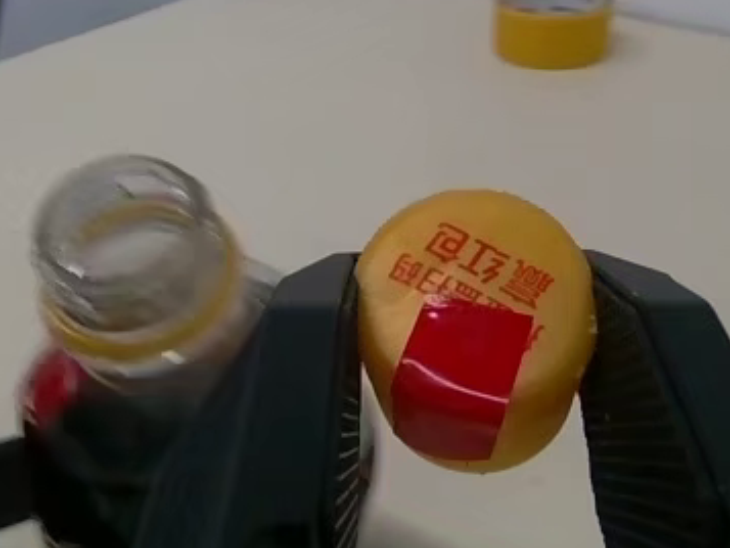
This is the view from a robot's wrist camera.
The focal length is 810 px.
Of the two, the point at (54,277) and the point at (424,230), the one nearest the camera is the point at (424,230).
Relative to the camera, the point at (657,322) sits at a depth of 77 mm.
From where the picture was taken, the point at (636,60) is about 553 mm away.
